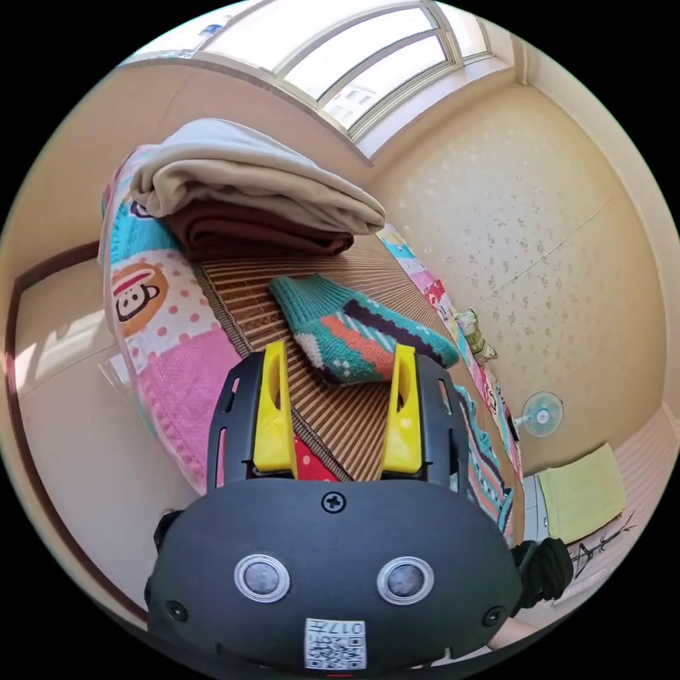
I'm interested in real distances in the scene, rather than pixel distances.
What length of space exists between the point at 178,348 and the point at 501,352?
8.487ft

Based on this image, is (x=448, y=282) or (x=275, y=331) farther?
(x=448, y=282)

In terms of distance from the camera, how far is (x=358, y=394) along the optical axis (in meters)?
0.432

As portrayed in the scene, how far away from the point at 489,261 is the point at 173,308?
2388mm

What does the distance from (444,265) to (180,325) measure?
2274mm

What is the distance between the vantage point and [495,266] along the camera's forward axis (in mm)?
1607

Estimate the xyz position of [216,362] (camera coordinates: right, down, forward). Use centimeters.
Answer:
(-19.5, 2.3, 27.2)

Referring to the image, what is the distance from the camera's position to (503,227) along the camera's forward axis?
1398 mm

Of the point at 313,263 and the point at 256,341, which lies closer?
the point at 256,341

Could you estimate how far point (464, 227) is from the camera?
5.307ft

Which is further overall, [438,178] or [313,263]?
[438,178]

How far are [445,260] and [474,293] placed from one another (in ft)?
1.547

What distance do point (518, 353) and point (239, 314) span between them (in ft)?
8.445

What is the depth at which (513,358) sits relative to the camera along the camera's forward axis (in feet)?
5.847

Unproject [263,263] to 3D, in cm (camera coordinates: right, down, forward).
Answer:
(-19.7, -20.4, 44.3)

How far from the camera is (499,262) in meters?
1.572

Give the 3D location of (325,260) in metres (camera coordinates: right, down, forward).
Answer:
(-0.062, -0.297, 0.644)

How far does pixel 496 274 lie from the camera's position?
5.361 ft

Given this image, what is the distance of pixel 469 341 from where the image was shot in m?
1.682

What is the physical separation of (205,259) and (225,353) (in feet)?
0.724

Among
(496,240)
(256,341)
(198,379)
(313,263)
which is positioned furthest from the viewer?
(496,240)

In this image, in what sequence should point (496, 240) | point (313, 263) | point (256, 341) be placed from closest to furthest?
point (256, 341), point (313, 263), point (496, 240)

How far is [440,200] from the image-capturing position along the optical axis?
161.3cm
